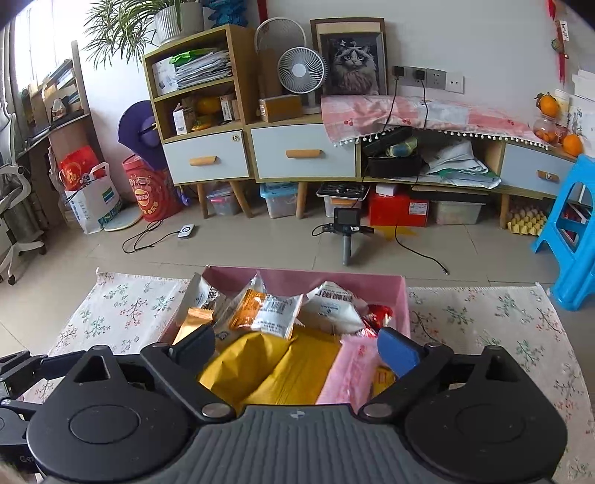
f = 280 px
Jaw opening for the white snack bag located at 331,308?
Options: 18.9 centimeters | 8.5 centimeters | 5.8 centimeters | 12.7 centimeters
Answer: 5.8 centimeters
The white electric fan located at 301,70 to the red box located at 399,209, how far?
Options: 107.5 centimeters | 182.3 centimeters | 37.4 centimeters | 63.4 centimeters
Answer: 63.4 centimeters
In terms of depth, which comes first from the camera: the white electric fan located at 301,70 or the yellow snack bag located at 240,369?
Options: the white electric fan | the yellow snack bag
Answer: the yellow snack bag
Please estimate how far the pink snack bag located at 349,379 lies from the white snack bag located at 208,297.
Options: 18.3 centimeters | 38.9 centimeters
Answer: 18.3 centimeters
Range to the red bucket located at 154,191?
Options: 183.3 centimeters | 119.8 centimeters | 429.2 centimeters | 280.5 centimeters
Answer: 119.8 centimeters
